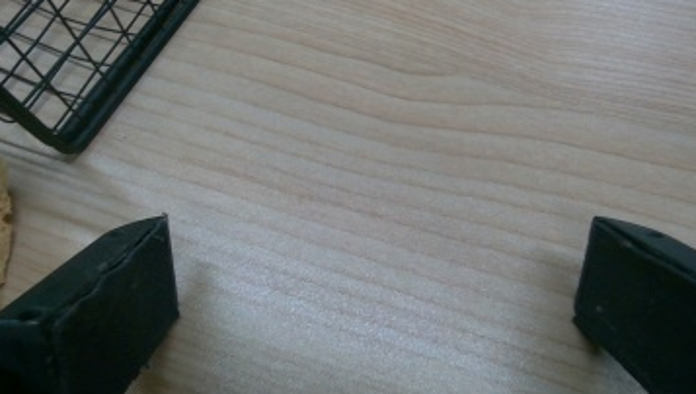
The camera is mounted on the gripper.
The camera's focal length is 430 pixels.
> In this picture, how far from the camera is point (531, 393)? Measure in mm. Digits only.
89
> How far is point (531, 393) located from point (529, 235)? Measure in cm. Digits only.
3.6
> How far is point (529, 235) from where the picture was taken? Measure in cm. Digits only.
10.5
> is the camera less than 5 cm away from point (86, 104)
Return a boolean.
false
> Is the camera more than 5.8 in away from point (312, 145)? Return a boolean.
false
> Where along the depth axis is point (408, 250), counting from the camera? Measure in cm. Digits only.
10.2
